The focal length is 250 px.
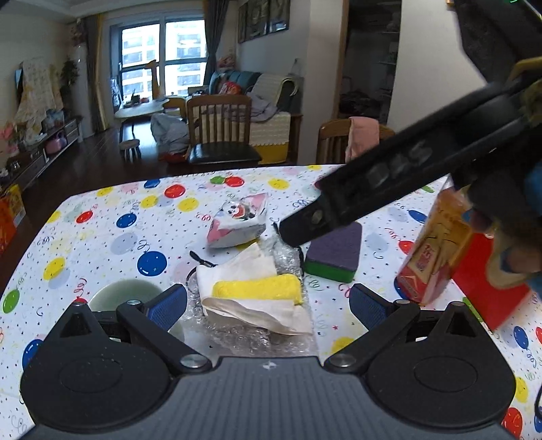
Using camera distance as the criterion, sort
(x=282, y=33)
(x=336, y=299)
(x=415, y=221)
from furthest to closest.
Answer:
(x=282, y=33) → (x=415, y=221) → (x=336, y=299)

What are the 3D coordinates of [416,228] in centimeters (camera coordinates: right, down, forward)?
(27.2, 0.7, 41.2)

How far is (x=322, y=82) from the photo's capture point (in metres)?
1.799

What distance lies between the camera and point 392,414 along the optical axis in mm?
37

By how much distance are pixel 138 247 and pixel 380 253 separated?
1.180ft

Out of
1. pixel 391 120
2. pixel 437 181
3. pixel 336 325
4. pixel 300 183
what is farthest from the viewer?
pixel 391 120

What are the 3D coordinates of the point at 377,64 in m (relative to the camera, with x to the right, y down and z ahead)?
(1.435, -2.114, 2.623)

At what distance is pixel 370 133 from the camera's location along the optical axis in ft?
3.353

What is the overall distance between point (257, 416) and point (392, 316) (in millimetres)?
57

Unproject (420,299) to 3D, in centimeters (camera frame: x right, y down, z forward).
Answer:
(19.0, 9.3, 26.6)

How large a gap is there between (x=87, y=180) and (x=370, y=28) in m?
3.904

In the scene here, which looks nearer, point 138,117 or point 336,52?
point 336,52

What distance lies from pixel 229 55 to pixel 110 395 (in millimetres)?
4717

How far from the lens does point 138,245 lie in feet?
1.115

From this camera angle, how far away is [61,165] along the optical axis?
242.0 centimetres

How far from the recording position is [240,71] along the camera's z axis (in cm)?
317.6

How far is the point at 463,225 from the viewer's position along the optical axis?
0.204 metres

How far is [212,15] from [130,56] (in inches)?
62.42

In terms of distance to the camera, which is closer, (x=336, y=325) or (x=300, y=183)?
(x=336, y=325)

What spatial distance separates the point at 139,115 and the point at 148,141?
1.569 feet

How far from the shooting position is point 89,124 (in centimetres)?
325.8

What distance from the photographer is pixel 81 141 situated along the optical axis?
311.0 cm

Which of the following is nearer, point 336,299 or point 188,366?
point 188,366
